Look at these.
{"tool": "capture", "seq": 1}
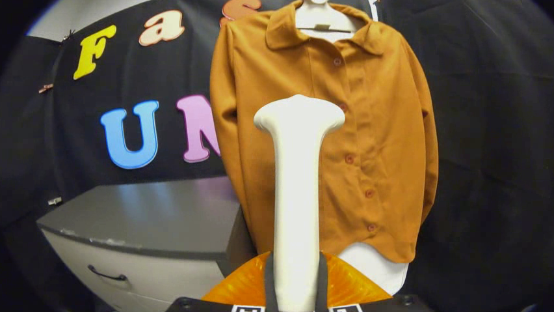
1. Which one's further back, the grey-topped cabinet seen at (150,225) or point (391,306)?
The grey-topped cabinet seen at (150,225).
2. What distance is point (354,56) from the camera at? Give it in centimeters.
About 33.4 cm.
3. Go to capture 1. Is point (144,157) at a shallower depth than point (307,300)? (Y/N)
N.
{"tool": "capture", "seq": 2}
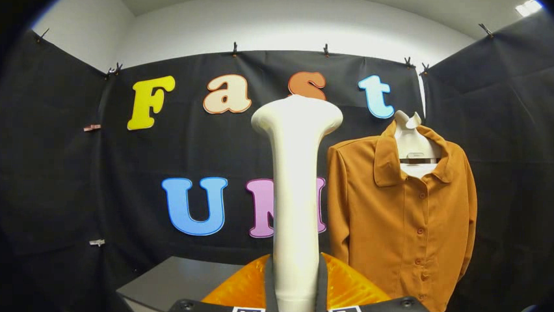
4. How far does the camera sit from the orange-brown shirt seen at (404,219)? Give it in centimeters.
About 39.4 cm.
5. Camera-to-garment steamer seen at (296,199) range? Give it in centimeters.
About 13.4 cm.
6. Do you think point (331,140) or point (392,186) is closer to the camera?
Point (392,186).
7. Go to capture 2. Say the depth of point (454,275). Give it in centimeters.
About 33.3 cm.
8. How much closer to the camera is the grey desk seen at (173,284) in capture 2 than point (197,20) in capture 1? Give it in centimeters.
32.6 cm.
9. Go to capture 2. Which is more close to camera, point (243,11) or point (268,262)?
Point (268,262).
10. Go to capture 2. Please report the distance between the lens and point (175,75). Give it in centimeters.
About 93.3 cm.
